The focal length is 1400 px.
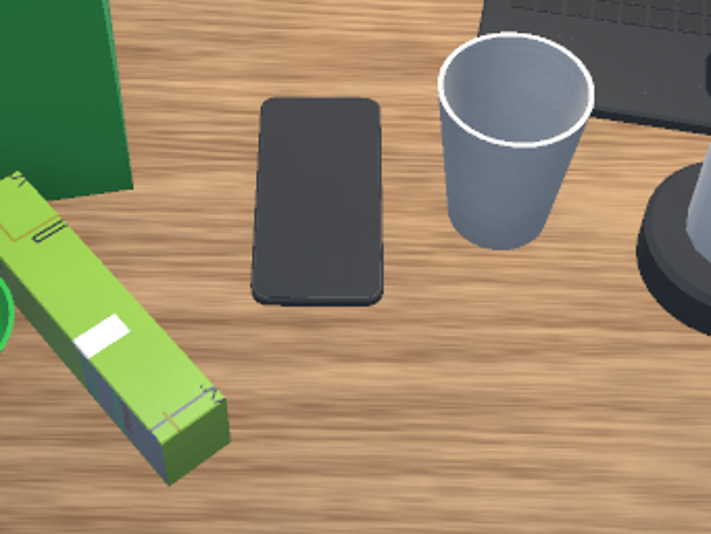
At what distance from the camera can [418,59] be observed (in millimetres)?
937

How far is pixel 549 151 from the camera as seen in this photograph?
0.76 m

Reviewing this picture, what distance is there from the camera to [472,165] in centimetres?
77.7

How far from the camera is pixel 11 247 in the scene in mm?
781

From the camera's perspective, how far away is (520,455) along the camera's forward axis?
2.504 feet

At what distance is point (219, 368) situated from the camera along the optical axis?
2.600ft
